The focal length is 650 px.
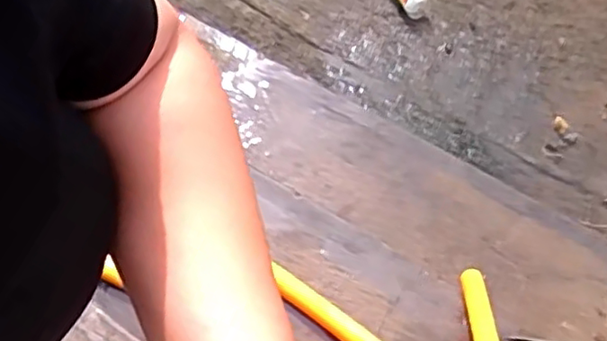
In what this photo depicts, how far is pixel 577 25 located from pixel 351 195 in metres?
0.84

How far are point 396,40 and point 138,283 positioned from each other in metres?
1.37

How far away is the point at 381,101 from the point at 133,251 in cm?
124.8

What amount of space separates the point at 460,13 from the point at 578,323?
2.970ft

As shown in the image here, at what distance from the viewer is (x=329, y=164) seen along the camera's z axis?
1.14m

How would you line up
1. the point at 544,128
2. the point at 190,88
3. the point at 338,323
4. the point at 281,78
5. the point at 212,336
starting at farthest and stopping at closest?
the point at 544,128, the point at 281,78, the point at 338,323, the point at 190,88, the point at 212,336

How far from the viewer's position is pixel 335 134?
119.6cm

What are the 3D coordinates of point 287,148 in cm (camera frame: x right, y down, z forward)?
(-2.9, -4.0, 116.2)

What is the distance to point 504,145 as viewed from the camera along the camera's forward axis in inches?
58.66

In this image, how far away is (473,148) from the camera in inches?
57.45

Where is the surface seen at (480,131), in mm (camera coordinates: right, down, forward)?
(419, -91, 1530)

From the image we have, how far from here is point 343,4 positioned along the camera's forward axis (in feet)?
5.50

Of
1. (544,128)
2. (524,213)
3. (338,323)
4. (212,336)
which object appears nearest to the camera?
(212,336)

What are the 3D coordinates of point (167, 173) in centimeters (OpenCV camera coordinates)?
(-7.0, 0.1, 33.8)

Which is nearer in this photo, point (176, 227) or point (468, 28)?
point (176, 227)

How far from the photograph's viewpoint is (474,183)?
112.6cm

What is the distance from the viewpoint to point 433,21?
159.9 centimetres

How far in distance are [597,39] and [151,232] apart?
1528 mm

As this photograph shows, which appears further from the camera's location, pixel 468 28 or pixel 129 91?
pixel 468 28

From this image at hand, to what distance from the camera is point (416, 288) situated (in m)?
0.84

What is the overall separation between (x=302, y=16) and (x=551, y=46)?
0.61 m

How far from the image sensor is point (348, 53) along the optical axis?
5.135 ft

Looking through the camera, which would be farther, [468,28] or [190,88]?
[468,28]
